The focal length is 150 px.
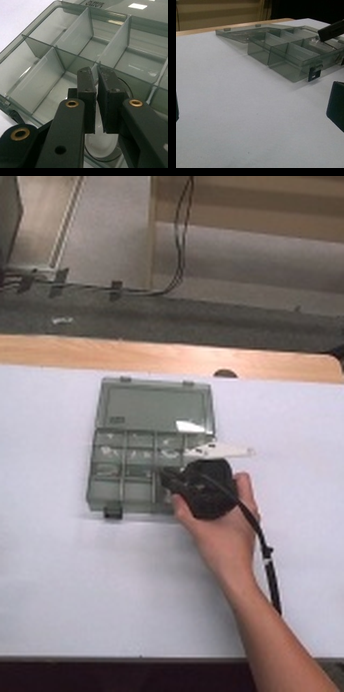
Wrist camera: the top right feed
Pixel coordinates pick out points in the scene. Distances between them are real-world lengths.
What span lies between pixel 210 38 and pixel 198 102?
243mm

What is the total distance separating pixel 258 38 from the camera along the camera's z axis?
0.322m

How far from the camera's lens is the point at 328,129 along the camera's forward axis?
188mm

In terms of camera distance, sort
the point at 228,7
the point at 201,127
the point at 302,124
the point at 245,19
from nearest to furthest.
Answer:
the point at 201,127
the point at 302,124
the point at 228,7
the point at 245,19

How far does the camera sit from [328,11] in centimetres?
123.5

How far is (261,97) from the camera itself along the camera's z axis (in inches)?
8.42

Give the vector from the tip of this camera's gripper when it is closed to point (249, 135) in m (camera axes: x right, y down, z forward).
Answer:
(-0.003, 0.048, 0.047)

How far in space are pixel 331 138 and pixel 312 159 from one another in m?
0.038

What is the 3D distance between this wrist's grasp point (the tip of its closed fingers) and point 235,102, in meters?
0.089

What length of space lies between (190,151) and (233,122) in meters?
0.054

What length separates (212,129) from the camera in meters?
0.157

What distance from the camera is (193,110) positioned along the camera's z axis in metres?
0.173

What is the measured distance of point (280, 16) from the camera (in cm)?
153.9

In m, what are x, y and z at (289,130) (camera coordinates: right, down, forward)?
(0.031, 0.052, 0.175)

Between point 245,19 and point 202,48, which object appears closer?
point 202,48

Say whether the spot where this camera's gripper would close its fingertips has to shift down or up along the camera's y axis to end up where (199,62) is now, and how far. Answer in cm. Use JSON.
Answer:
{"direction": "up", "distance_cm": 4.6}

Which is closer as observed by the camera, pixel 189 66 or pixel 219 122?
pixel 219 122

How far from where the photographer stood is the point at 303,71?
249mm

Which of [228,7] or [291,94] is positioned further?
[228,7]

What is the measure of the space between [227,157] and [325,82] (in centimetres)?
20.7

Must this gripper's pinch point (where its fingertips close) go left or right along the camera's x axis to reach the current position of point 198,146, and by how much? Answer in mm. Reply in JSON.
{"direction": "left", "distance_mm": 51}

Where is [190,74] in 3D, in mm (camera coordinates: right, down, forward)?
(-112, -15, 231)

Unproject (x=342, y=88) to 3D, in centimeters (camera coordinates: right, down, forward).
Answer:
(4.6, 0.3, 9.3)

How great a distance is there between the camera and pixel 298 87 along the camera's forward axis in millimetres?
249

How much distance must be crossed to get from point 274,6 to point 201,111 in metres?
1.626

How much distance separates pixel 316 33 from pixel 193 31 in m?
0.356

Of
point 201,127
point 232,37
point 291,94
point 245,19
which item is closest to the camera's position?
point 201,127
